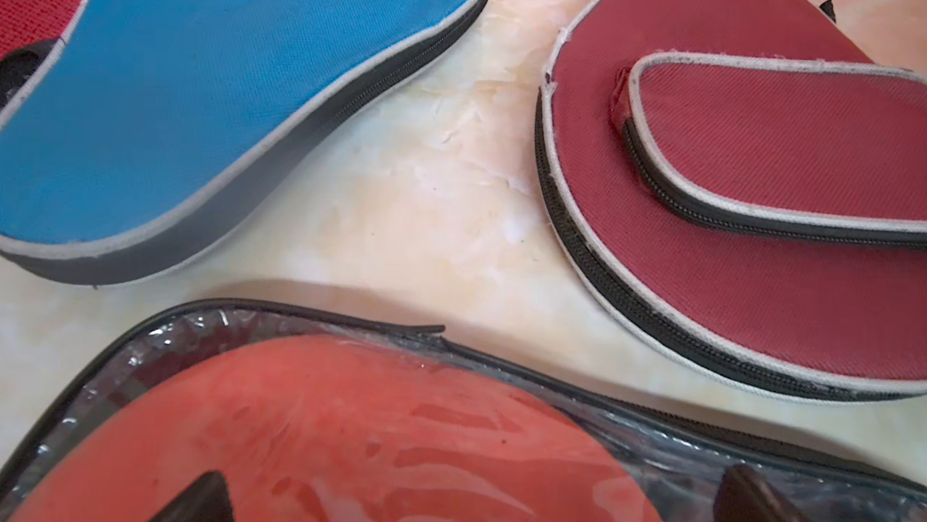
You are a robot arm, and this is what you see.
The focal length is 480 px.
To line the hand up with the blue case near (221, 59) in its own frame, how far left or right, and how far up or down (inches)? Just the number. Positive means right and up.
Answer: -3.8, 2.2
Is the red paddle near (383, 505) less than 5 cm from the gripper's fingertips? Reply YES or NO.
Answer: YES
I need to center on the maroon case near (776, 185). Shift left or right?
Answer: right
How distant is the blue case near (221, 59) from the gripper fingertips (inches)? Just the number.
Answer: 6.8
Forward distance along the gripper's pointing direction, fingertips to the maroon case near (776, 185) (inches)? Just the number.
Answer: 3.5
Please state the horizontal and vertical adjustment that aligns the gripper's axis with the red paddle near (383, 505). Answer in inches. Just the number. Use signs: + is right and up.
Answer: -0.8, -0.8
